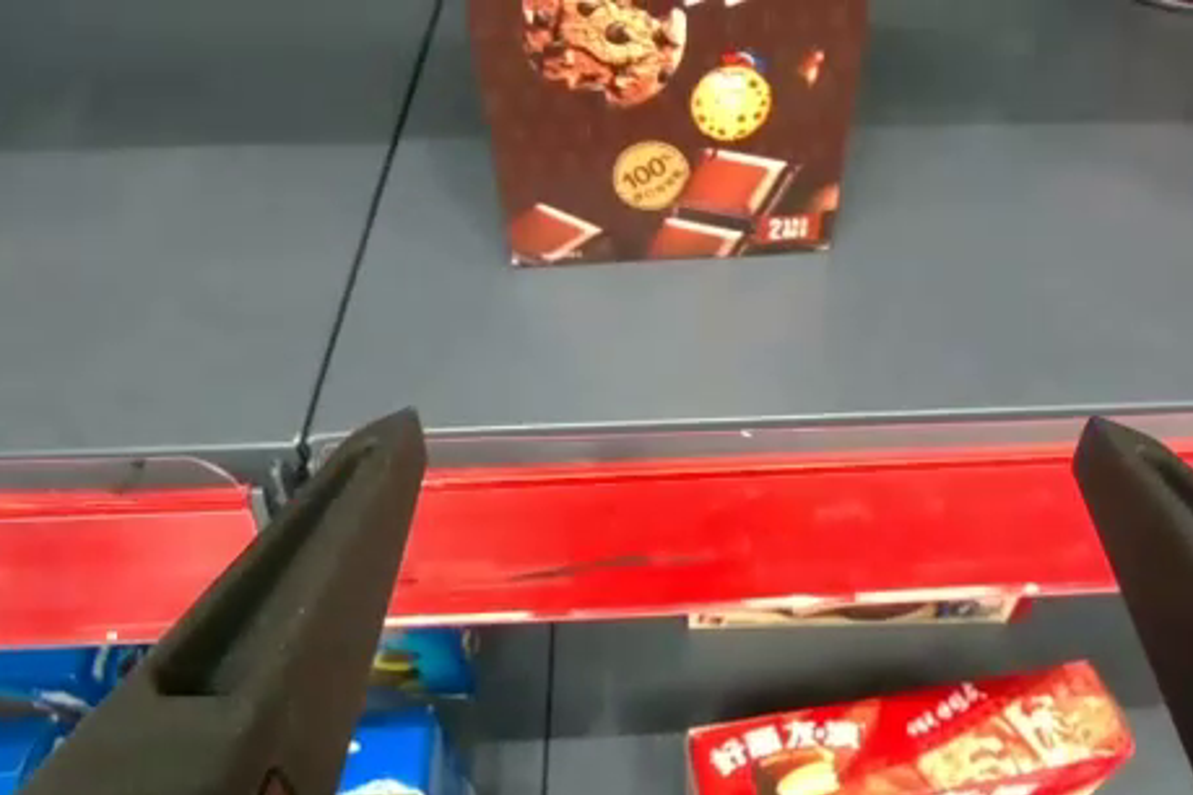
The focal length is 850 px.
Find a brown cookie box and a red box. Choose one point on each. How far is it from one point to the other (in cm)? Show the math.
Brown cookie box: at (666, 128), depth ≈ 20.5 cm
Red box: at (910, 765), depth ≈ 43.4 cm
Difference in the image plane ≈ 26.3 cm
Depth difference = 43.4 - 20.5 = 22.9 cm
Straight-line distance = √(difference in the image plane² + depth difference²) = √(26.3² + 22.9²) = 34.9 cm
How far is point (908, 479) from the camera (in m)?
0.194
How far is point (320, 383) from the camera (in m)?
0.208
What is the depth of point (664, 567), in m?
0.200
